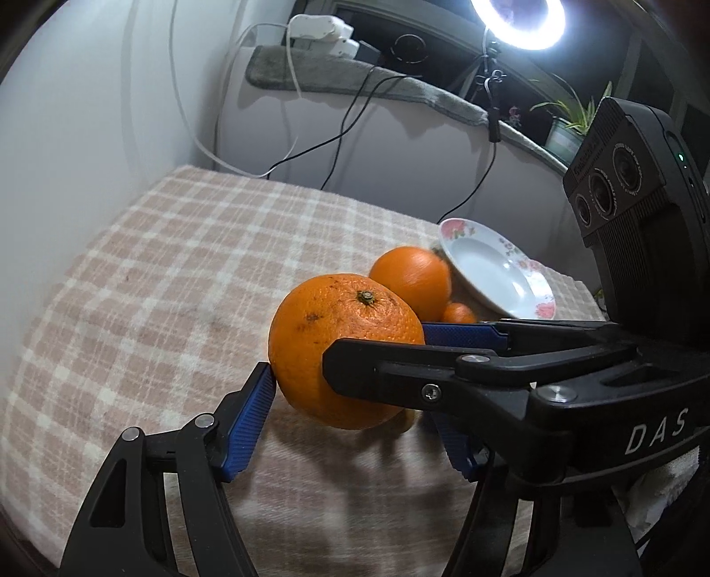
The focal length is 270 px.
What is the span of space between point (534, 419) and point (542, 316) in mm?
280

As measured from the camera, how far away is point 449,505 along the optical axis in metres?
0.12

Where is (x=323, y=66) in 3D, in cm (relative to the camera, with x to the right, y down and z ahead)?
(-4.4, -37.2, 32.8)

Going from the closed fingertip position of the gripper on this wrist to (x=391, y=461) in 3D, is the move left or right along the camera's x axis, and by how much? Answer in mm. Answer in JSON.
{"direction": "right", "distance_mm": 25}

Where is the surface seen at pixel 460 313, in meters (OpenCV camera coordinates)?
(0.086, 0.014, 0.200)

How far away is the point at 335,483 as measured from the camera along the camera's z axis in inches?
4.85

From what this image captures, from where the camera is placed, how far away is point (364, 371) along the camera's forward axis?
0.272ft

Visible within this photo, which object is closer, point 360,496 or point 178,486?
point 178,486

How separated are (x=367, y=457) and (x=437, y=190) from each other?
0.50 meters

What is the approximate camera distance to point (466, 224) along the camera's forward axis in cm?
33.8

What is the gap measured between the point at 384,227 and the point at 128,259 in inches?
11.11

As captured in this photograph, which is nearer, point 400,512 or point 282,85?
point 400,512

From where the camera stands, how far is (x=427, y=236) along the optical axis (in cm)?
34.3

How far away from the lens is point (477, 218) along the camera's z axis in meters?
0.54

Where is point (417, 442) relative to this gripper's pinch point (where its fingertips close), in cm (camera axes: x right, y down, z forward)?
(4.3, 5.9, 2.2)

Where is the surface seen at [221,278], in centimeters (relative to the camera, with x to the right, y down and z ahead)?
(-10.2, -1.3, 19.9)

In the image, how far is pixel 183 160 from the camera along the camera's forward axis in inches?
13.08

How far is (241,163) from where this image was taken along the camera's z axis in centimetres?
45.6

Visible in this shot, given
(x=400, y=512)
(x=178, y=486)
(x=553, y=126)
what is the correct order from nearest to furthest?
(x=178, y=486) → (x=400, y=512) → (x=553, y=126)

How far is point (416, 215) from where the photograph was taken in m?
0.54

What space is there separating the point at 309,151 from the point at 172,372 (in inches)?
16.52

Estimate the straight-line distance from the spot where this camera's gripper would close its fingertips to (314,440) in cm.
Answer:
5.2

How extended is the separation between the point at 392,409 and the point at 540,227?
654 millimetres

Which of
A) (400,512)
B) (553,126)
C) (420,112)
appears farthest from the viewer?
(553,126)

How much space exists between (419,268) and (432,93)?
369 millimetres

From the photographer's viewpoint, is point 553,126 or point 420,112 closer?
point 420,112

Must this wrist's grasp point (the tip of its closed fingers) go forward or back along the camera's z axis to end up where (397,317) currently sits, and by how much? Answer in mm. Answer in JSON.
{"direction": "back", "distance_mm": 22}
